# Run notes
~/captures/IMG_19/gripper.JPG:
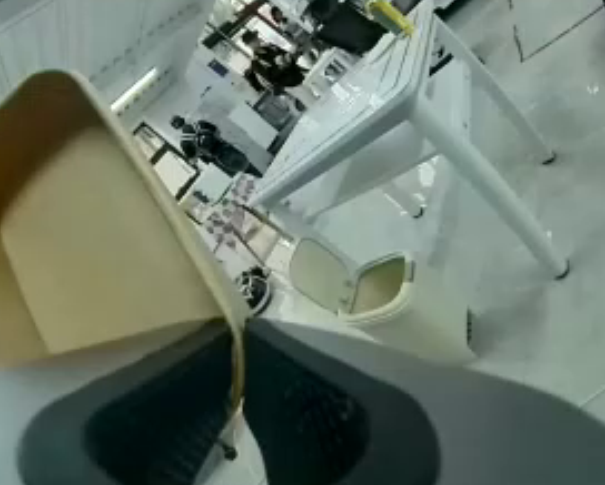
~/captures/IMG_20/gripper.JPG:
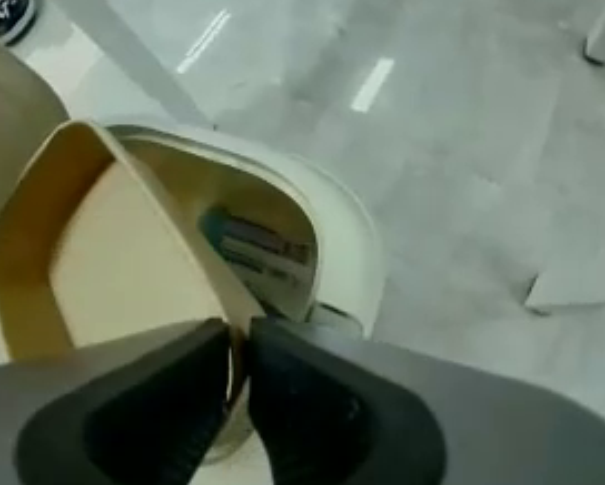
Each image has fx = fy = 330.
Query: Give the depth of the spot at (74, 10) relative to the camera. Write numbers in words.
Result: thirty centimetres
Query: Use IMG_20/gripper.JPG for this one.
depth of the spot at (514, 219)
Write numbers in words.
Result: fifty-six centimetres
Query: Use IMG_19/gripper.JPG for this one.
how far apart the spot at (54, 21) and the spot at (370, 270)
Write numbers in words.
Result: three hundred twenty centimetres
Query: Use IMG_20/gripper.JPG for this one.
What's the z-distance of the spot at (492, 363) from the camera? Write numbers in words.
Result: fifty-four centimetres
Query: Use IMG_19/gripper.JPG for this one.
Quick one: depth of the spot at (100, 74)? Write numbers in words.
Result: three hundred fifty-three centimetres
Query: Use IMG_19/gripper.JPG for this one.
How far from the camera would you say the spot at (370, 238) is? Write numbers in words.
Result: two hundred eight centimetres
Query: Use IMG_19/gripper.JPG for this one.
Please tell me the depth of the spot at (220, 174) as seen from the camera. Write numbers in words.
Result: two hundred eighty-nine centimetres
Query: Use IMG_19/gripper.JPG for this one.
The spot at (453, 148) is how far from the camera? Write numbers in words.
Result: seventy-five centimetres
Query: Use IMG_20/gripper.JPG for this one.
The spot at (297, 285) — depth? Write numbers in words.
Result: forty-seven centimetres
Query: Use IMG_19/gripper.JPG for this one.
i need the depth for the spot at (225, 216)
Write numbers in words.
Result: two hundred eighty-six centimetres
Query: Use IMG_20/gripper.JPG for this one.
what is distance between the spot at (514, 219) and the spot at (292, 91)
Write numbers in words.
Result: forty-nine centimetres
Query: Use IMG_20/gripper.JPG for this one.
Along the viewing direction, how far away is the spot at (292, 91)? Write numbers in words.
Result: sixty-seven centimetres
